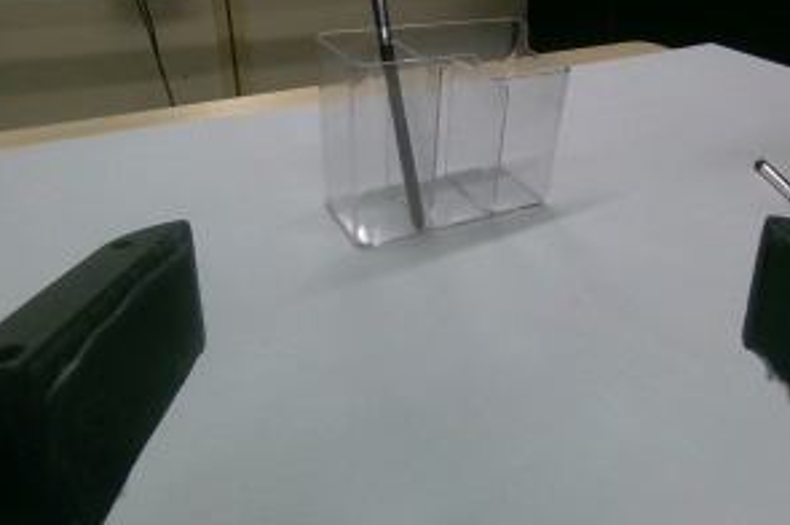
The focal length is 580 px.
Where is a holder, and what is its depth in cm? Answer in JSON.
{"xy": [480, 87], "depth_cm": 29.1}
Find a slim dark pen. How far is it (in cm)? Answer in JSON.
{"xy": [772, 175], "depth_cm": 39.8}
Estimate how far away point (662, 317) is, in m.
0.27
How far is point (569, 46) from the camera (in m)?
1.57
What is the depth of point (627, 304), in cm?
27.9
